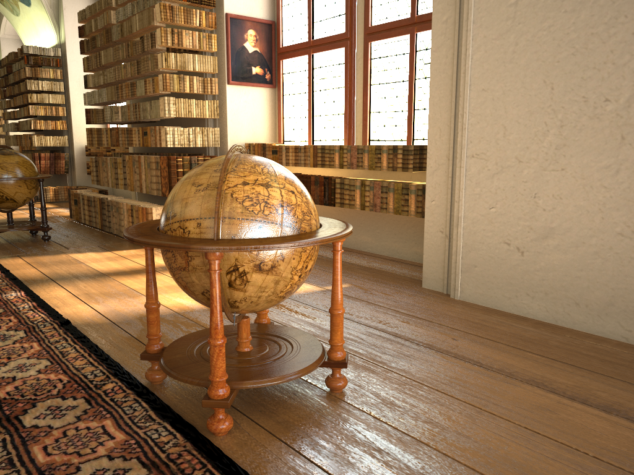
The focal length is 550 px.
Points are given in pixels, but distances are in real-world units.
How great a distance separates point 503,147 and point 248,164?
2657 mm

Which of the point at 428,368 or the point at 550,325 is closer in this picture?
the point at 428,368

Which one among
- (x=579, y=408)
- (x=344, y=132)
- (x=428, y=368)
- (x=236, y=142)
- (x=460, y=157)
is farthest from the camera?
(x=236, y=142)

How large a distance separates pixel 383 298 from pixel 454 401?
214 centimetres

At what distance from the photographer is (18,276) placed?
608 centimetres

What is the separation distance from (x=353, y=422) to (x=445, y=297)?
2626mm

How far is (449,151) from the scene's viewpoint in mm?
5186

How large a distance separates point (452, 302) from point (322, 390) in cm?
221

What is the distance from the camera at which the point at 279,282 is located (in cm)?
287

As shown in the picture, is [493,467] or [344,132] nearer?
[493,467]

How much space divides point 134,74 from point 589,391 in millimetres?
7523

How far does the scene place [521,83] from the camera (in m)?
4.46

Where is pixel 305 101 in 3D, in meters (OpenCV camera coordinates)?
(-0.17, -2.19, 8.15)

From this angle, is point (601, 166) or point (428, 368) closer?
point (428, 368)

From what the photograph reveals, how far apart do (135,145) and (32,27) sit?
9.33 m

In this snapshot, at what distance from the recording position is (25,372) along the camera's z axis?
11.4 feet

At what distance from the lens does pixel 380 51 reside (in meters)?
6.89

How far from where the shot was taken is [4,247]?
782 cm

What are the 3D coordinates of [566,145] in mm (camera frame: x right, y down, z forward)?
(1923, -799, 4235)

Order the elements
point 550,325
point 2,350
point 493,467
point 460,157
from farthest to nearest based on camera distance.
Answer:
point 460,157 > point 550,325 > point 2,350 > point 493,467

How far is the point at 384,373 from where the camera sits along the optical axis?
3517 mm

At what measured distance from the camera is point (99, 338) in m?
4.15

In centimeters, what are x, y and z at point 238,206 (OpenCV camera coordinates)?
(-39, -21, 272)
